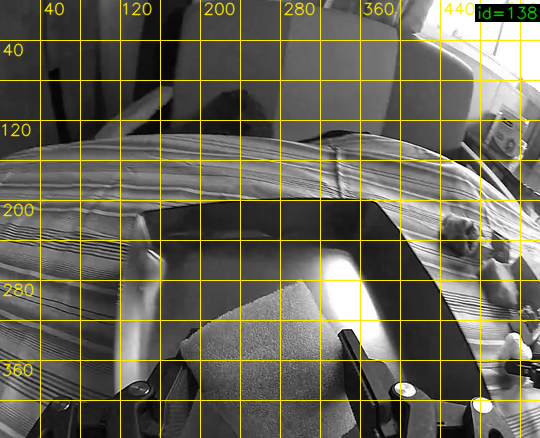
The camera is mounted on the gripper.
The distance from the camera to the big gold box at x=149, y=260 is 11.0 inches.
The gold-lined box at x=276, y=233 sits 13.1 inches from the camera.
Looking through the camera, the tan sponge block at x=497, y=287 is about 11.7 inches away.
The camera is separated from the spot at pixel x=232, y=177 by 16.6 inches.
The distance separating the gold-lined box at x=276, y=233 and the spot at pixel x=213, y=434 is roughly 9.0 inches.
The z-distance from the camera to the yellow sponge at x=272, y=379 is 3.4 inches.
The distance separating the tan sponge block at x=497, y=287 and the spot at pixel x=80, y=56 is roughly 59.7 inches.
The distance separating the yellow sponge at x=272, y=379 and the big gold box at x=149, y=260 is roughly 9.2 inches.
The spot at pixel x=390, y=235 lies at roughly 11.5 inches from the camera.
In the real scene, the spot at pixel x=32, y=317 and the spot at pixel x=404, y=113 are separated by 44.6 inches, point to point.
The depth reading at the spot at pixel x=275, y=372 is 3.4 inches.
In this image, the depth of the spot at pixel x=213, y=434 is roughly 6.4 inches.
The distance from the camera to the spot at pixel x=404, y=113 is 35.4 inches.
